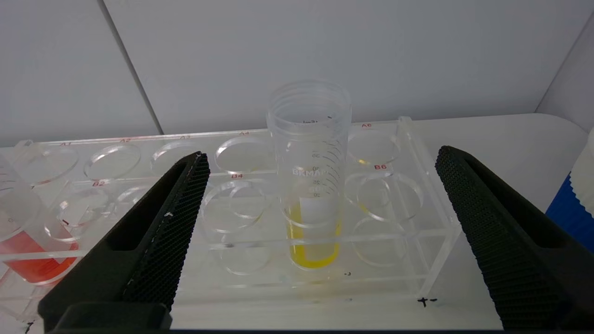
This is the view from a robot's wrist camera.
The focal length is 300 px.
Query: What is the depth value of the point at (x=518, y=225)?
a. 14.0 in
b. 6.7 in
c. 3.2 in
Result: c
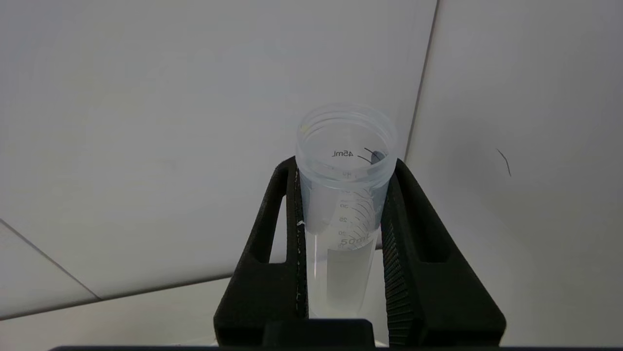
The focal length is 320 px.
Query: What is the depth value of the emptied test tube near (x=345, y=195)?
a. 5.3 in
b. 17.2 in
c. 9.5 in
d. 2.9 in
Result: a
